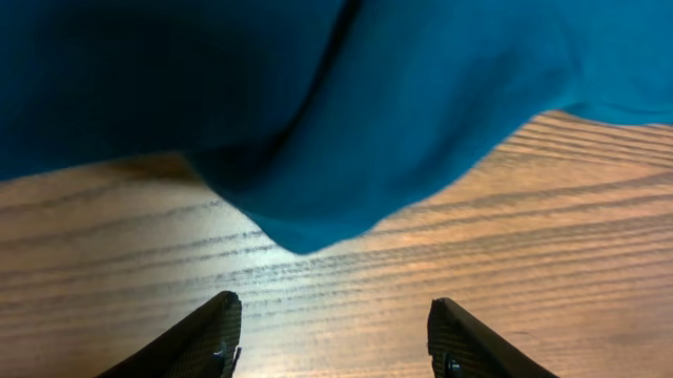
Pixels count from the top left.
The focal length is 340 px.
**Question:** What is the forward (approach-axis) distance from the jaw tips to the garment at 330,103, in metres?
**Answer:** 0.043 metres

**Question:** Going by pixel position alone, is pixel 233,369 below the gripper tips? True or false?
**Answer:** True

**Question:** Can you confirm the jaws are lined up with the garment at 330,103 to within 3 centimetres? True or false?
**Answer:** False

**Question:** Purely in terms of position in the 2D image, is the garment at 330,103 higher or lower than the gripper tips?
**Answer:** Higher

